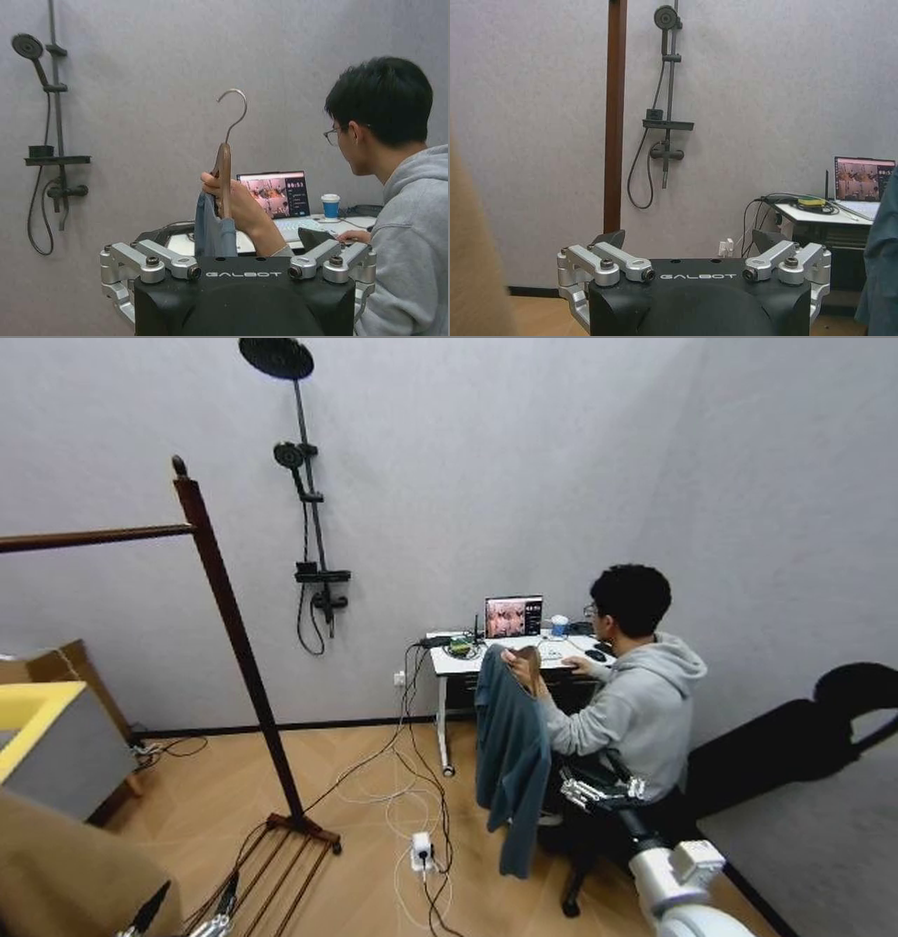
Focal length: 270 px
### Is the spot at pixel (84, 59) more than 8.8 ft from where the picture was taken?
Nope.

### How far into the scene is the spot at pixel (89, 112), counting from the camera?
4.7 ft.

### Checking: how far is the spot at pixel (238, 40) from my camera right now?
4.8 ft.

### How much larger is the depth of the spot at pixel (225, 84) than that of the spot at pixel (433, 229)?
3.4 ft.

